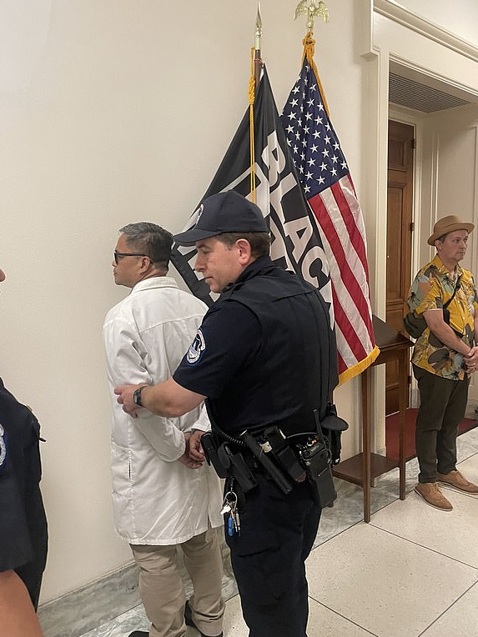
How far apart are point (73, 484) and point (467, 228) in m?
2.52

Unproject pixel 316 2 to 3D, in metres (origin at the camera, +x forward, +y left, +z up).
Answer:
(2.74, -0.40, 1.64)

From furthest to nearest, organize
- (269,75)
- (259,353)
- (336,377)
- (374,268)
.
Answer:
(374,268)
(269,75)
(336,377)
(259,353)

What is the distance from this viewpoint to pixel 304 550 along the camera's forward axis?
5.46 ft

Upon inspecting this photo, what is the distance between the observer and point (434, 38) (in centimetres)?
340

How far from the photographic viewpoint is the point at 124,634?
6.75 feet

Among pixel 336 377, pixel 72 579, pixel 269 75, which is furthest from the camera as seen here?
pixel 269 75

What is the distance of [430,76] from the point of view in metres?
3.44

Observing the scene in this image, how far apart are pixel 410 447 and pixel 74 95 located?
3213mm

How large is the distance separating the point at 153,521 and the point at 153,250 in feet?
3.08

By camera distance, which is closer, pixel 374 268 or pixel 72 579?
pixel 72 579

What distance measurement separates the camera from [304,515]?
1.55 m

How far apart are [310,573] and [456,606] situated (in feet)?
2.05

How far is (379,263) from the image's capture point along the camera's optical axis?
3.21 m

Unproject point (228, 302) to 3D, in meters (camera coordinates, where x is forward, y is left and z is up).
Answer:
(1.41, 0.03, 0.04)

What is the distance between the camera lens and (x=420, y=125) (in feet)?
14.9

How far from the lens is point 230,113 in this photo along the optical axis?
2.42m

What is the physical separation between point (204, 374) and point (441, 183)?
3.86m

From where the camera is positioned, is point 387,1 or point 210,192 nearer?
point 210,192

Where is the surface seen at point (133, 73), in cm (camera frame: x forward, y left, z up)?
(207, 41, 96)

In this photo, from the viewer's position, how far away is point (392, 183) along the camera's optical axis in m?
4.35

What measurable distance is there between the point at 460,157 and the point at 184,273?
325cm
